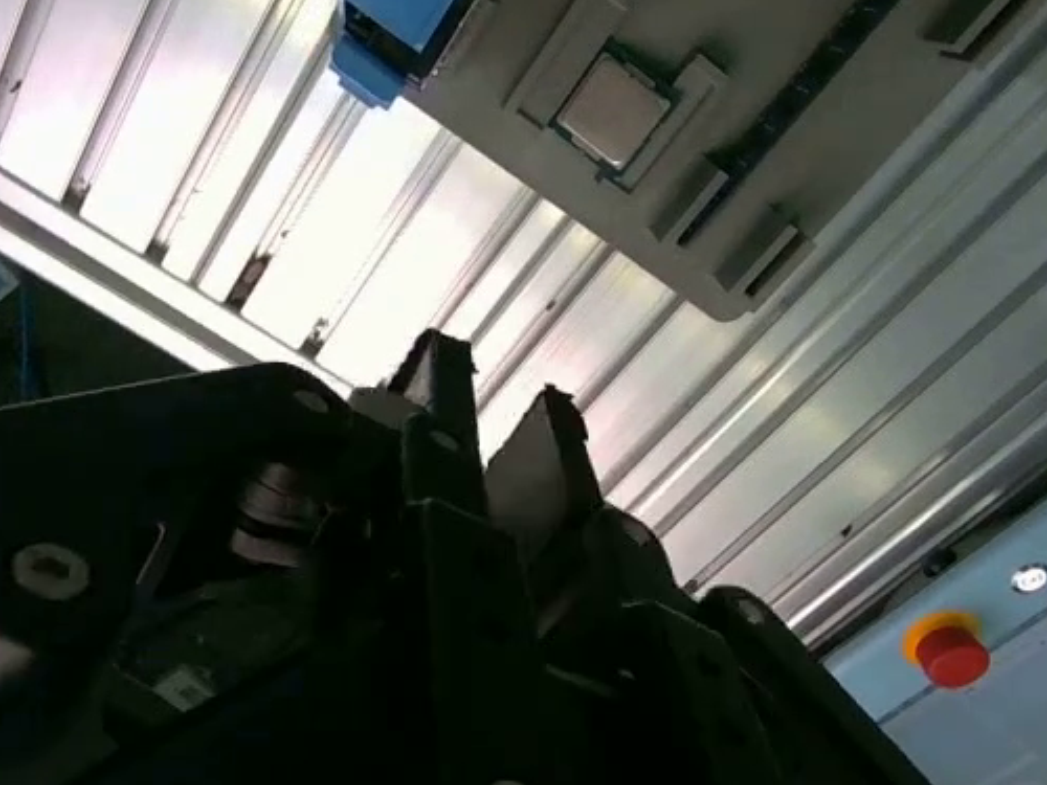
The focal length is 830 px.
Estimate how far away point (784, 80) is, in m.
0.311
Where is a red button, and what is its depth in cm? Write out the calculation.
Position in the image: (951, 656)
Opposite edges: (928, 634), (974, 680)
Span in the image = √((974 - 928)² + (680 - 634)²) = 65 px
Actual span ≈ 3.0 cm
Depth = focal length × actual span / span in the image = 830 × 3.0 / 65 = 38.3 cm
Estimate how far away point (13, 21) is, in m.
0.324
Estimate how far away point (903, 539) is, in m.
0.427
